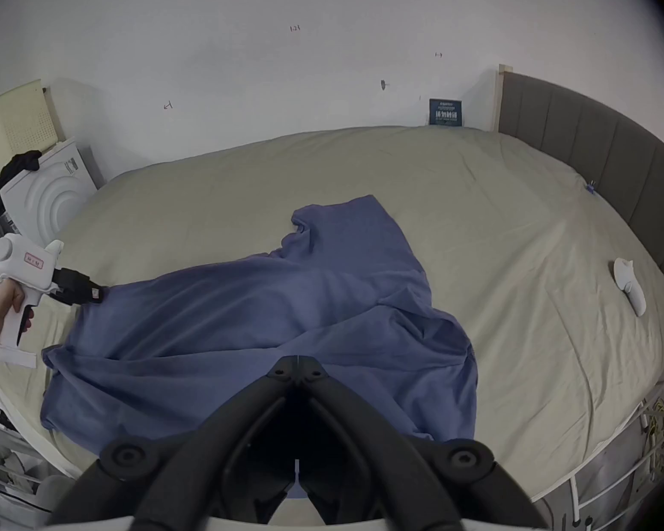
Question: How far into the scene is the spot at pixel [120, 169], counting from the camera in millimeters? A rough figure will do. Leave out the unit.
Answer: 944

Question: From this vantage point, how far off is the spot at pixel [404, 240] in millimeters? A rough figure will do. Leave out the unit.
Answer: 380

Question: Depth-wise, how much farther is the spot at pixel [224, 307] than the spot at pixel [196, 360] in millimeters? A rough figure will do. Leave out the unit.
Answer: 67

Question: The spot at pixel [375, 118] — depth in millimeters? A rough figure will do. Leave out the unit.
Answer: 954

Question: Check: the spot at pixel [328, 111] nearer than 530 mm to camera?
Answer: no

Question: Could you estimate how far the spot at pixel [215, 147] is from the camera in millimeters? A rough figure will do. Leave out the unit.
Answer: 970

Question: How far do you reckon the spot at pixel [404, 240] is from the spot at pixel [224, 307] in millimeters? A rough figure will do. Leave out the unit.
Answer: 286

